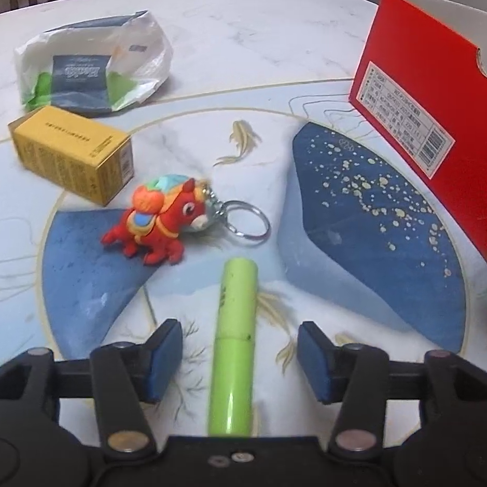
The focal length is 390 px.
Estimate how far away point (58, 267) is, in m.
0.18
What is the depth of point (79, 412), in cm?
14.0
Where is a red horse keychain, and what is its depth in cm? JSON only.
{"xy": [162, 221], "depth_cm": 17.8}
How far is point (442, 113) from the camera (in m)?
0.23
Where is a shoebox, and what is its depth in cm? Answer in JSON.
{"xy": [459, 103], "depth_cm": 21.2}
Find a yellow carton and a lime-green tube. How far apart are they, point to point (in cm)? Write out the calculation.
Yellow carton: pixel (73, 152), depth ~ 18.6 cm
Lime-green tube: pixel (234, 343), depth ~ 15.5 cm
Gap across the image ~ 12.3 cm
Depth gap = 18.6 - 15.5 = 3.1 cm
Distance = sqrt(gap across the image**2 + depth gap**2) = sqrt(12.3**2 + 3.1**2) = 12.7 cm
